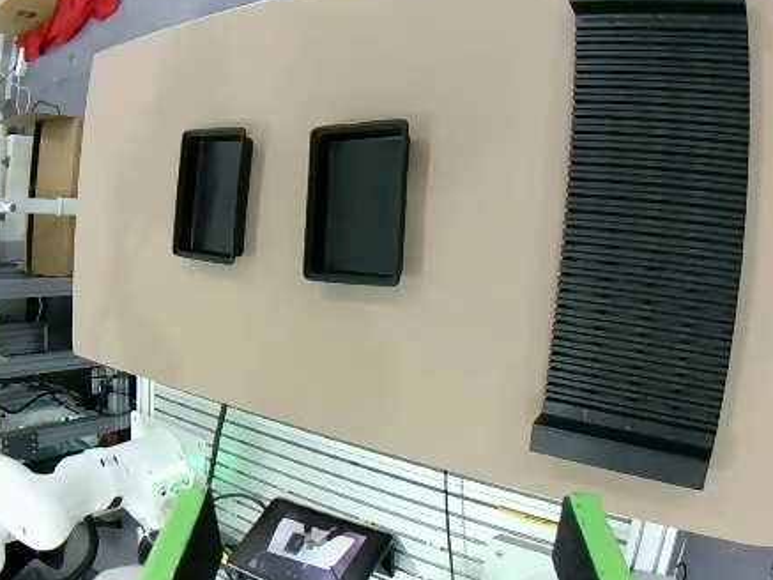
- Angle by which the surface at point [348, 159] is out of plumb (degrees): 86°
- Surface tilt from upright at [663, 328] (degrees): 89°
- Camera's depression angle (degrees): 57°
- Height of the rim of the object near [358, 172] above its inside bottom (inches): 1.2 inches
